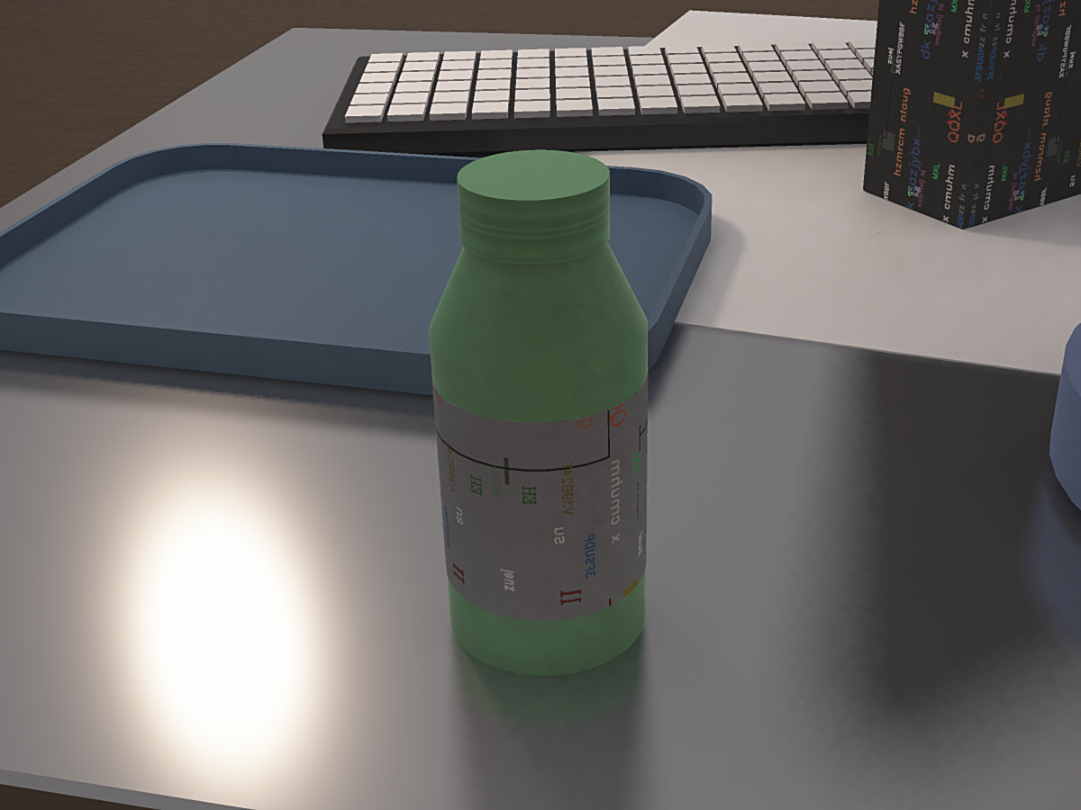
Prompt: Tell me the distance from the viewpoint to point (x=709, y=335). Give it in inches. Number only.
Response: 17.7

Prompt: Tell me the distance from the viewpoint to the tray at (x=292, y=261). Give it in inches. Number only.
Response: 20.0

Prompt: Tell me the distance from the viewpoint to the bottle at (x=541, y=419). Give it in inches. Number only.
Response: 10.7

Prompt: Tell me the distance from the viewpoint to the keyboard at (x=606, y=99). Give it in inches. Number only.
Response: 24.9

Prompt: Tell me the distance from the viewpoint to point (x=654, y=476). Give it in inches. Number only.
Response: 14.7

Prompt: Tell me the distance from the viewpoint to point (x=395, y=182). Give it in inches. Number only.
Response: 22.9

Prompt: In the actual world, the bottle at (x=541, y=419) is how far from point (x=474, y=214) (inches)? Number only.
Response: 1.7

